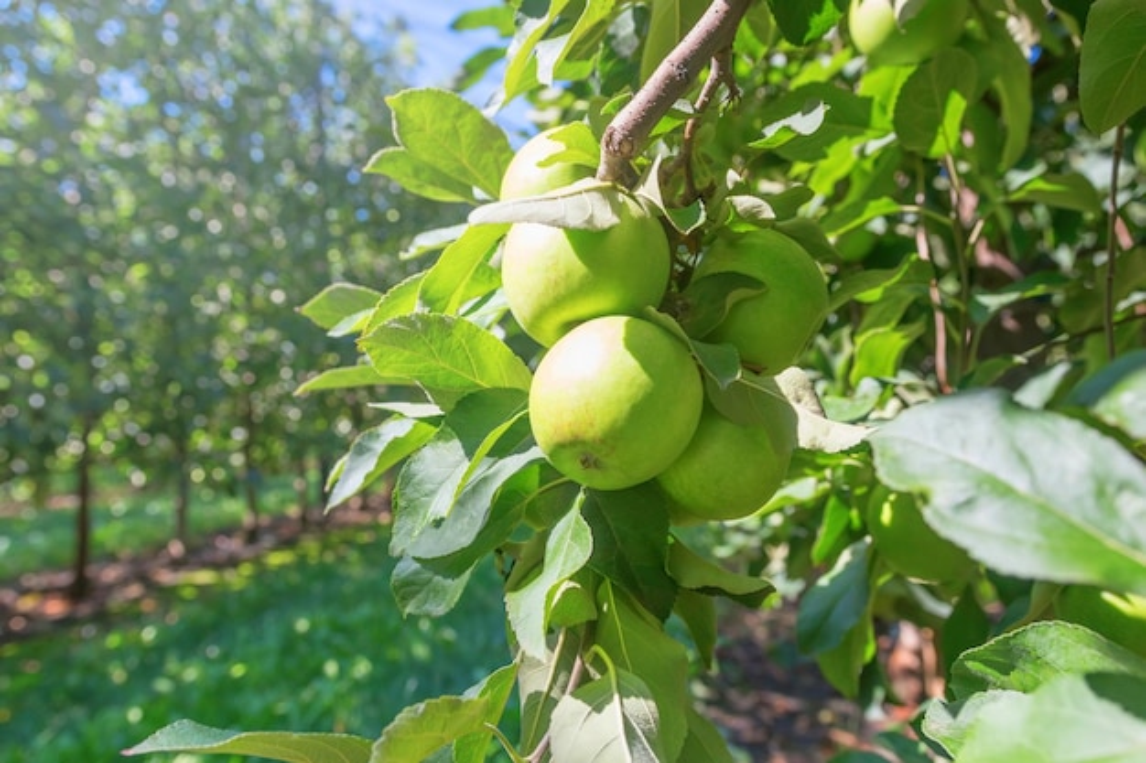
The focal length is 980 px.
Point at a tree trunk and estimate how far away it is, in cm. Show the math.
Pixel: (83, 518)
Endpoints: (77, 601), (86, 416)
Size in the image = sqrt((86 - 77)^2 + (601 - 416)^2) = 185 px
Real size: about 76.2 cm
Distance = focal length * real size / size in the image = 980 * 76.2 / 185 = 403.7 cm
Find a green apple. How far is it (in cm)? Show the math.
Pixel: (616, 401)
Endpoints: (550, 462), (680, 341)
Size in the image = sqrt((680 - 550)^2 + (462 - 341)^2) = 178 px
Real size: about 7.2 cm
Distance = focal length * real size / size in the image = 980 * 7.2 / 178 = 39.6 cm
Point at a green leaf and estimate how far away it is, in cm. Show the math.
Pixel: (443, 355)
Endpoints: (361, 341), (531, 376)
Size in the image = sqrt((531 - 361)^2 + (376 - 341)^2) = 174 px
Real size: about 7.9 cm
Distance = focal length * real size / size in the image = 980 * 7.9 / 174 = 44.5 cm
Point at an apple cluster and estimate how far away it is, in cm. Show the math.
Pixel: (645, 365)
Endpoints: (509, 167), (769, 496)
Size in the image = sqrt((769 - 509)^2 + (496 - 167)^2) = 419 px
Real size: about 18.0 cm
Distance = focal length * real size / size in the image = 980 * 18.0 / 419 = 42.1 cm
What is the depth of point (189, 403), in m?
4.152
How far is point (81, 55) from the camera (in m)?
4.166
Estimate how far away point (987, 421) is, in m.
0.297
